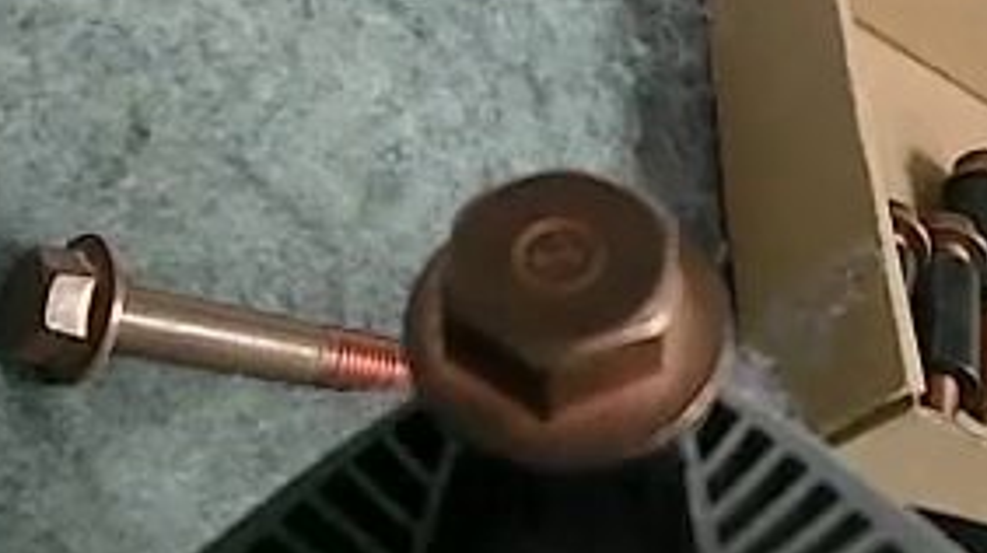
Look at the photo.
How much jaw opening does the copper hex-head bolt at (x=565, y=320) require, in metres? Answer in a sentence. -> Edge to edge, the copper hex-head bolt at (x=565, y=320) spans 0.02m.
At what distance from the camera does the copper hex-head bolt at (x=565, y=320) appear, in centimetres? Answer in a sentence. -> The z-distance from the camera to the copper hex-head bolt at (x=565, y=320) is 11cm.
